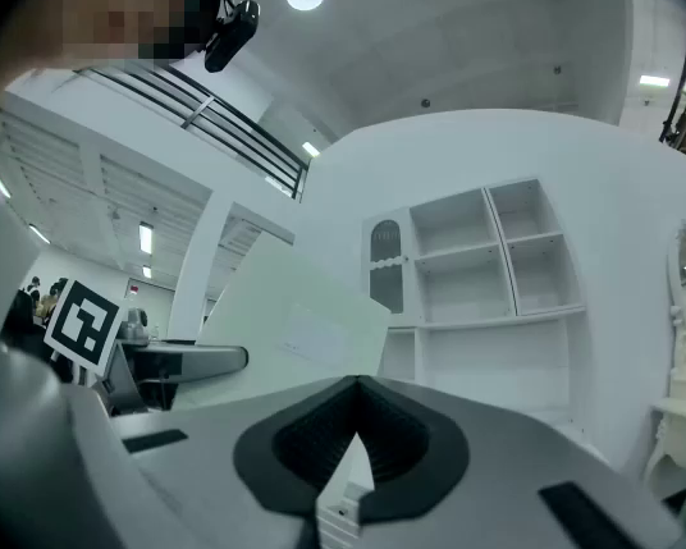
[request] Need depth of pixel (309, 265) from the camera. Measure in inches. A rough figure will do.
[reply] about 10 in
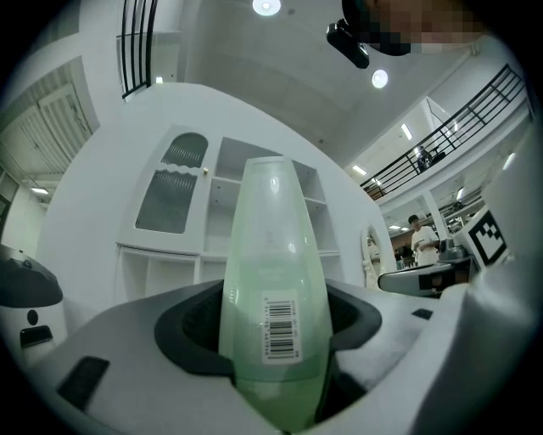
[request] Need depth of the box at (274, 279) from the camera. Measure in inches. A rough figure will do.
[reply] about 3 in
